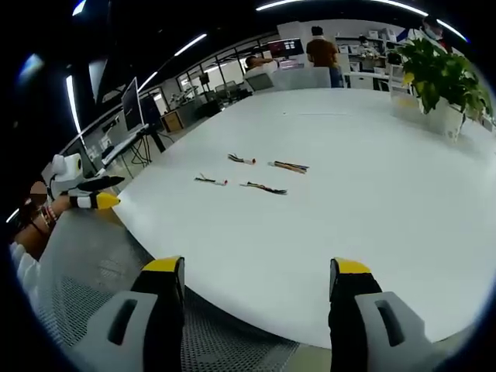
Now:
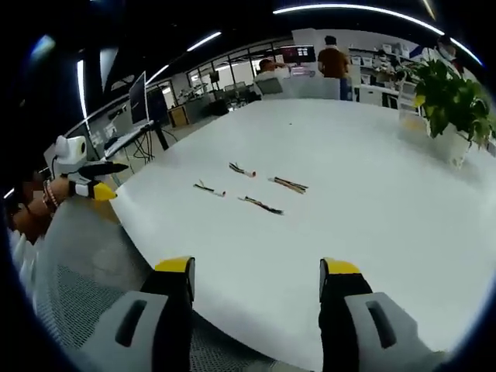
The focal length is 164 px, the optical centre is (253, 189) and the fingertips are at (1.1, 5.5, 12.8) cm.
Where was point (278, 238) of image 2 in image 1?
[284, 217]
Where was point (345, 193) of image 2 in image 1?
[345, 169]
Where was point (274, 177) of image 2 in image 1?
[274, 161]
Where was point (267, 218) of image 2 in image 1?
[271, 199]
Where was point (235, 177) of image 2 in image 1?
[236, 166]
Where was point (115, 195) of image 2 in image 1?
[118, 201]
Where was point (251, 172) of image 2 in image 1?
[251, 160]
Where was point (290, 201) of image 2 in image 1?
[292, 181]
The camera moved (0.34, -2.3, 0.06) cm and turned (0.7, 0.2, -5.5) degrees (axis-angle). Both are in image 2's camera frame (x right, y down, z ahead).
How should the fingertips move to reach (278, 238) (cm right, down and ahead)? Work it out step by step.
In image 1: (284, 217)
Lens distortion: too large to triangulate
Depth by eye ≈ 21.8 cm
Right of the camera ≈ 3.5 cm
Down from the camera ≈ 6.7 cm
From the fingertips = (right, down, depth) - fingertips = (3.5, 6.7, 21.8) - (1.1, 5.5, 12.8) = (2.4, 1.2, 9.0) cm
Between the fingers? no
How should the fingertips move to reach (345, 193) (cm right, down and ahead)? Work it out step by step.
In image 1: (345, 169)
Lens distortion: too large to triangulate
Depth by eye ≈ 25.2 cm
Right of the camera ≈ 15.9 cm
Down from the camera ≈ 0.6 cm
From the fingertips = (right, down, depth) - fingertips = (15.9, 0.6, 25.2) - (1.1, 5.5, 12.8) = (14.8, -4.9, 12.4) cm
Between the fingers? no
